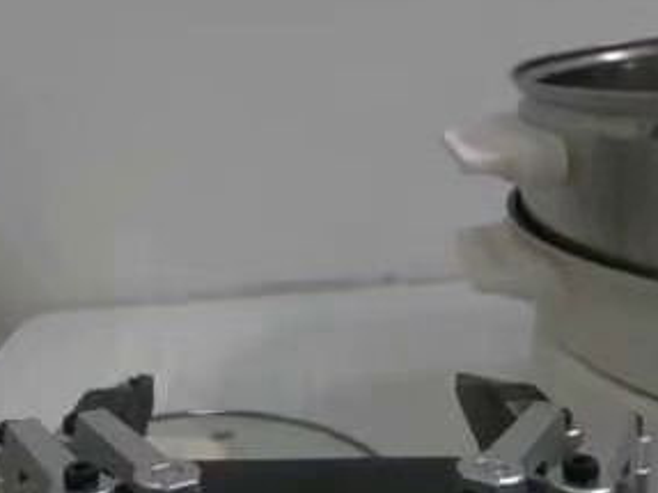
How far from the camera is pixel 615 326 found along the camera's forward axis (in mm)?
334

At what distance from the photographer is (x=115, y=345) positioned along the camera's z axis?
0.638 metres

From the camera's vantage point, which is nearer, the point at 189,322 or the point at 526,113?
the point at 526,113

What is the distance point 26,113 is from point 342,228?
12.38 inches

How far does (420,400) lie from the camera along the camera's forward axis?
0.526 meters

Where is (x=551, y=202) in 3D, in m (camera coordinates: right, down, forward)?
(0.101, -0.020, 0.355)

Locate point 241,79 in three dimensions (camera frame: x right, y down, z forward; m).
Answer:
(-0.079, -0.150, 0.668)

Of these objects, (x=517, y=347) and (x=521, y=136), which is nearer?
(x=521, y=136)

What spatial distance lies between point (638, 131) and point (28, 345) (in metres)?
0.542

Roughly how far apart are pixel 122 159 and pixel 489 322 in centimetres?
35.9

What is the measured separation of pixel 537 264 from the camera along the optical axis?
36.1 cm

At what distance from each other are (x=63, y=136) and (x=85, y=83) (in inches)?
2.17

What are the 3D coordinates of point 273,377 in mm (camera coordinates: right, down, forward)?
(-43, 98, 573)

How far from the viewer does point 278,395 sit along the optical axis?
546mm

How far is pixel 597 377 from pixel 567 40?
0.393 meters

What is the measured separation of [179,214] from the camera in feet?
2.325

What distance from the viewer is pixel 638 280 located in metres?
0.310

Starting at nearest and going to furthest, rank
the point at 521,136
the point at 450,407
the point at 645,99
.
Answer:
the point at 645,99 → the point at 521,136 → the point at 450,407

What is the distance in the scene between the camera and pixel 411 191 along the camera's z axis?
703mm

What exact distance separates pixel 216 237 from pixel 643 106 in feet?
1.585

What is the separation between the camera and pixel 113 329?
26.38 inches

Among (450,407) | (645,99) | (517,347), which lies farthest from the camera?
(517,347)
